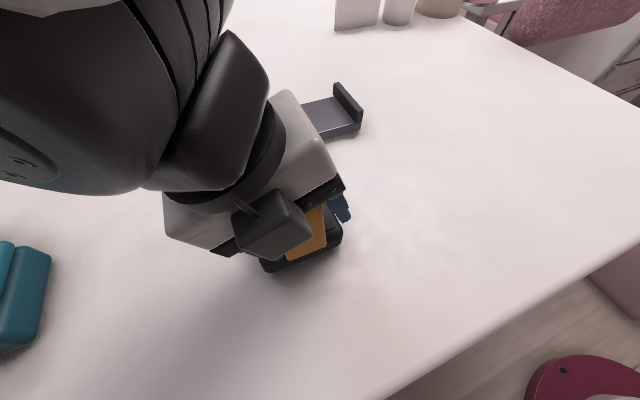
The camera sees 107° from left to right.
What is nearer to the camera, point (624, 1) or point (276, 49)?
point (276, 49)

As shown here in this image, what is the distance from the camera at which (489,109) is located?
0.42 metres

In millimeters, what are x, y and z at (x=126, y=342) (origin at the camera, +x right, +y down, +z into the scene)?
(-174, 128, 216)

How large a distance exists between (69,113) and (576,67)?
1.94m

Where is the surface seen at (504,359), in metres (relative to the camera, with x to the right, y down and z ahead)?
(0.653, 0.565, 0.852)

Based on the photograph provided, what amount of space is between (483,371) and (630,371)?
0.47 meters

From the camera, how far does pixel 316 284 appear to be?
0.25m

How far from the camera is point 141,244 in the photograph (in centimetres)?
26.9

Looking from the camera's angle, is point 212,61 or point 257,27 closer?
point 212,61

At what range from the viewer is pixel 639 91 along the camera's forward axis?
1533mm

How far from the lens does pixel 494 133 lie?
0.39m

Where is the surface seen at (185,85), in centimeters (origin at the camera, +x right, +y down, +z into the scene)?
(-3.8, -3.3, 6.9)

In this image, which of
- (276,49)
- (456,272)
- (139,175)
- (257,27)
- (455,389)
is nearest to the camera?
(139,175)

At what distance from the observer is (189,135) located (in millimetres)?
77

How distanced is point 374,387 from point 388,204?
18.8 cm

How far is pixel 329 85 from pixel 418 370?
447 mm

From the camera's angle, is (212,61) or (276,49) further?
(276,49)

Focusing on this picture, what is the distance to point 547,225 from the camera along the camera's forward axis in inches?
11.45

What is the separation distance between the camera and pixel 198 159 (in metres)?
0.08

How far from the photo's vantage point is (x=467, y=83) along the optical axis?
18.41 inches

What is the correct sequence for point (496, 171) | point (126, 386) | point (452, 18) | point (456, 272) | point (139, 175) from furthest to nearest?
point (452, 18) → point (496, 171) → point (456, 272) → point (126, 386) → point (139, 175)

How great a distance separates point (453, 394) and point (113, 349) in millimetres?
994

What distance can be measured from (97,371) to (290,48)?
0.60m
